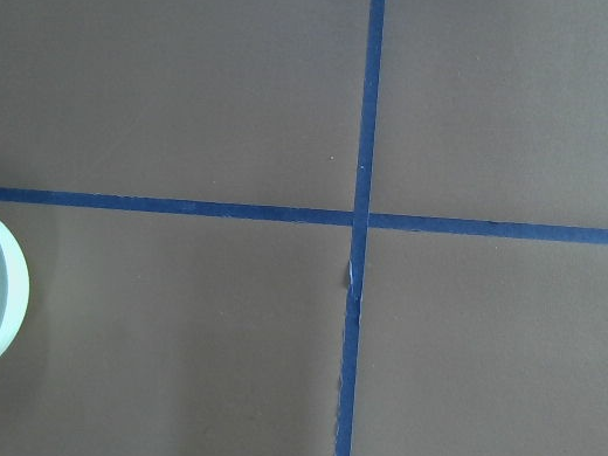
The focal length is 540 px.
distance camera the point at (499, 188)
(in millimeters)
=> 361 mm
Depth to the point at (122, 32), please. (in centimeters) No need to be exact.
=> 40 cm
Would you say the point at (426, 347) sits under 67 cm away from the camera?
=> yes
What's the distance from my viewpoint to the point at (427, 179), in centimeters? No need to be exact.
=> 37 cm
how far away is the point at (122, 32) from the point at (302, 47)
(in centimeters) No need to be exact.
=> 13 cm
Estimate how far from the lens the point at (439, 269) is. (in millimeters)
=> 360 mm
